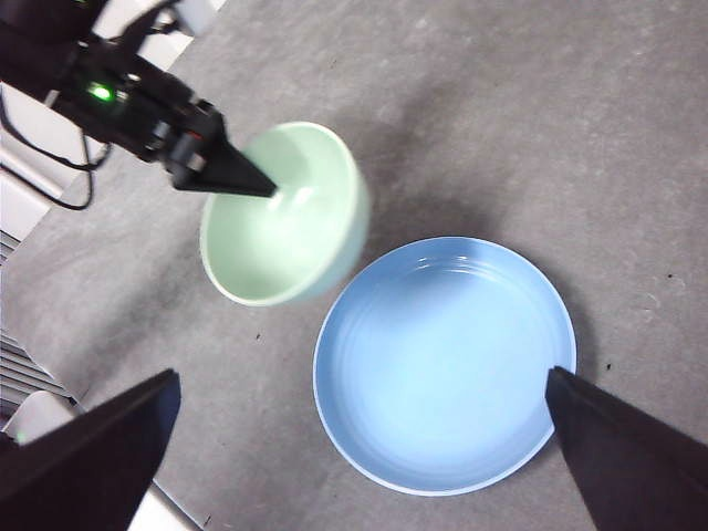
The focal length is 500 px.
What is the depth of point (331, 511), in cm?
36.8
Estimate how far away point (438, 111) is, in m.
0.525
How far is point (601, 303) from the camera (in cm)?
36.4
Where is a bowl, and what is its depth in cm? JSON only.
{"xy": [282, 221], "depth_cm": 42.5}
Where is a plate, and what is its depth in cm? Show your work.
Position in the image: (443, 364)
Opposite edges: (398, 490), (486, 241)
Size in the image = sqrt((486 - 398)**2 + (490 - 241)**2) = 264 px
Real size ~ 19.5 cm
Distance from the camera = focal length * real size / size in the image = 500 * 19.5 / 264 = 36.9 cm
